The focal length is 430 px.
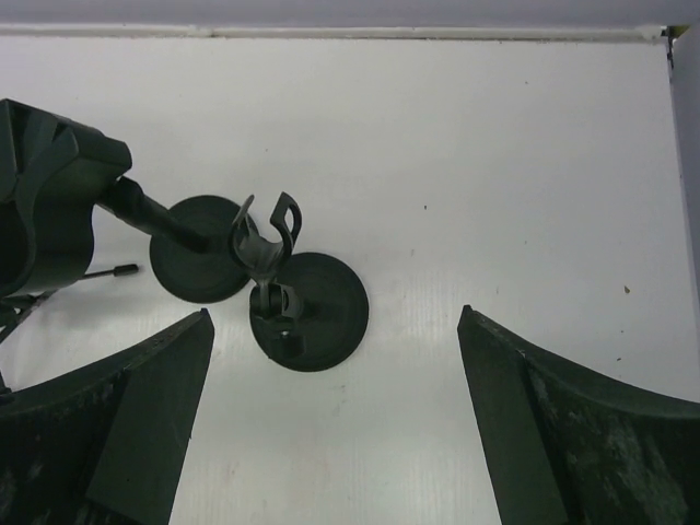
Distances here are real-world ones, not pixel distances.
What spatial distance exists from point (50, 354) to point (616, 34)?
0.69 meters

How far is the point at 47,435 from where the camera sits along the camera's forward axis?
0.228 feet

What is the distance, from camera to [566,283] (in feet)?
1.39

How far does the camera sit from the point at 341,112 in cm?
46.1

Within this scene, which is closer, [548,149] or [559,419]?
[559,419]

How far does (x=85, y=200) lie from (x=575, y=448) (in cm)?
25.2

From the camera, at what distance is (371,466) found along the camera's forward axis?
398 millimetres

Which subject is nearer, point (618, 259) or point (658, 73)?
point (618, 259)

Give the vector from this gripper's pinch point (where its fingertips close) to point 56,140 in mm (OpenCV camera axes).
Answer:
(-134, -78, 51)

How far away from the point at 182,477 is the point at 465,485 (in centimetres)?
26.5

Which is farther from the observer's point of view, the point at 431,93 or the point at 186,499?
the point at 431,93

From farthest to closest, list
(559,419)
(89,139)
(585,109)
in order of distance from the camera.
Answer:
(585,109)
(89,139)
(559,419)

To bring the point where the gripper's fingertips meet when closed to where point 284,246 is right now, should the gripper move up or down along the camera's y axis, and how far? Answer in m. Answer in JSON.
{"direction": "up", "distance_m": 0.030}

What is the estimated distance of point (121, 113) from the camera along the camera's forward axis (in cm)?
46.6

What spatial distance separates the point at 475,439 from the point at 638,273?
231 mm

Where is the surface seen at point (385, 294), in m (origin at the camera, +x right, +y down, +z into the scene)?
(0.032, 0.030, 0.426)

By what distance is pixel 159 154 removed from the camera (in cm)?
45.6

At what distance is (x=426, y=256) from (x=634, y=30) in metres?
0.35

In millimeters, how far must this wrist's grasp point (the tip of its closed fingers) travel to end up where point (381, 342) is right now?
276

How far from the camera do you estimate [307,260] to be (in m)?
0.42

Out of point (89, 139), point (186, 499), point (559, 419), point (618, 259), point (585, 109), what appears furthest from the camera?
point (585, 109)

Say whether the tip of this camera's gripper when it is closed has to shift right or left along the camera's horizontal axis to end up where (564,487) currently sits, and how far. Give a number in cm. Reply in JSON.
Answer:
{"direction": "right", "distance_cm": 4.4}

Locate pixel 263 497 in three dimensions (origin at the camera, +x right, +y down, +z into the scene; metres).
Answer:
(-0.084, 0.216, 0.395)

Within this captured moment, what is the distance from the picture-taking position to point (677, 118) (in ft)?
1.51

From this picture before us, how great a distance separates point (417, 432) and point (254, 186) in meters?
0.29

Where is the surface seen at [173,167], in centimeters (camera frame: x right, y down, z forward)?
(-19.1, -10.3, 45.3)

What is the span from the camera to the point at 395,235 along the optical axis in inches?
17.15
